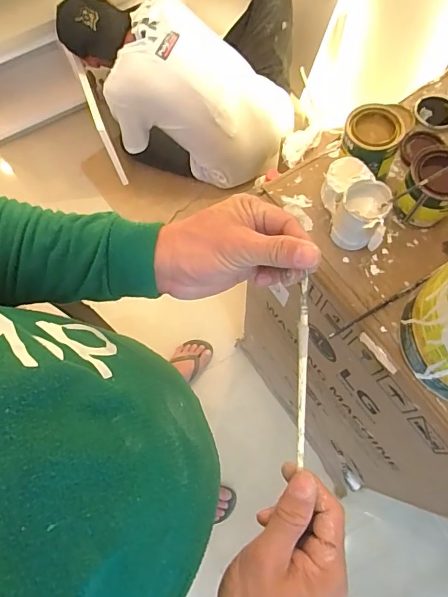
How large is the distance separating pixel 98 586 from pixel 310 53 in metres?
1.623

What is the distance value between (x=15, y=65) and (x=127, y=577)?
1957mm

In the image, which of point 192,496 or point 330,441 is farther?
point 330,441

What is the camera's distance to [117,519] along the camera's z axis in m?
0.244

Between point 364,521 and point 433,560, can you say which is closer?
point 433,560

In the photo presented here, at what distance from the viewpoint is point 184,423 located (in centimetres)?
33.1

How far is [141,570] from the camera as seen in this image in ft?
0.846

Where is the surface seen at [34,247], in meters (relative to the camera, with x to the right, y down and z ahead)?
(-0.148, -0.040, 0.338)

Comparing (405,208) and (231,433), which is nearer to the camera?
(405,208)

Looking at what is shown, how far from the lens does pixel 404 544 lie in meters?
1.313

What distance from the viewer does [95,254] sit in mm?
340

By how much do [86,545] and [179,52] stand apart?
1.222 metres

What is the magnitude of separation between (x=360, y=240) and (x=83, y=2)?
3.876 feet

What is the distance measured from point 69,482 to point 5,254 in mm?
193

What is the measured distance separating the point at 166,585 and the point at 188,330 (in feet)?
3.740

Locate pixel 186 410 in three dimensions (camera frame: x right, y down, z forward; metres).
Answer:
(-0.030, 0.090, 0.346)

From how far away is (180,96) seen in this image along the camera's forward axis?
1.221 meters

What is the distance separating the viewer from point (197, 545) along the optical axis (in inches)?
12.38

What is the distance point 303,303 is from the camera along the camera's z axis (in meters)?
0.324

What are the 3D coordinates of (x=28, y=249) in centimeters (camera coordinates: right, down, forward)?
(-15.3, -3.9, 33.8)

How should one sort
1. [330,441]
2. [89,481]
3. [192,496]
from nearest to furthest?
[89,481]
[192,496]
[330,441]

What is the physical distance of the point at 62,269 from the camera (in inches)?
13.56

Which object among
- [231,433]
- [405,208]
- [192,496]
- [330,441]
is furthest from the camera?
[231,433]
